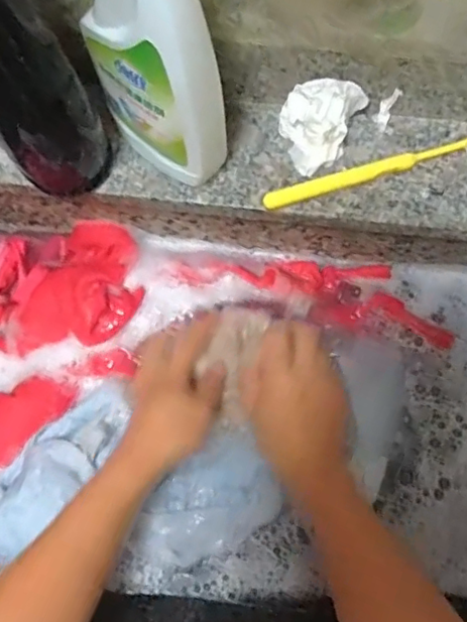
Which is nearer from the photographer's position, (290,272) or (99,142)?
(99,142)

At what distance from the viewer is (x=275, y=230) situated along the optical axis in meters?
0.490

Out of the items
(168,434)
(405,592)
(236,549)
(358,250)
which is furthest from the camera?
(358,250)

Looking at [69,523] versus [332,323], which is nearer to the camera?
[69,523]

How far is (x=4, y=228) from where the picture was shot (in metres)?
0.539

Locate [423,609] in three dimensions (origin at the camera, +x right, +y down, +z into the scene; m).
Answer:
(0.108, 0.170, 0.326)

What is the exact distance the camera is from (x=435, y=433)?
476 mm

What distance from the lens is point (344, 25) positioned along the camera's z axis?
1.238 ft

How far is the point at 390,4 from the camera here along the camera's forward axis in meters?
0.358

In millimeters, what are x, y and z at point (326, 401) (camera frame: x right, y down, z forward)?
(73, 71, 456)

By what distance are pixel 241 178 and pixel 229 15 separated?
108mm

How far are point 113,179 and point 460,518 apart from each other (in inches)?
14.83

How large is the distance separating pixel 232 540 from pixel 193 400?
120 mm

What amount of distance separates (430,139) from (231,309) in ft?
0.690

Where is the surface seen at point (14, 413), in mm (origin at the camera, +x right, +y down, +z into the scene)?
(-178, 84, 485)

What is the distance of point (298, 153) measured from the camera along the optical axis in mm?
440

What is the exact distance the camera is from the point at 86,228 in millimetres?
513

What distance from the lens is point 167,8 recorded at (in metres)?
0.298

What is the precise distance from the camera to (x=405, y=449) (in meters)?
0.473

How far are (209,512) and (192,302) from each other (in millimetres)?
173

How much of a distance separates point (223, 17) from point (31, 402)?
12.78 inches

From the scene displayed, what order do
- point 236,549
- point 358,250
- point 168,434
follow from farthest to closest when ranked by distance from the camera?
point 358,250, point 236,549, point 168,434

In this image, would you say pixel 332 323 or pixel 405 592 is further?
pixel 332 323
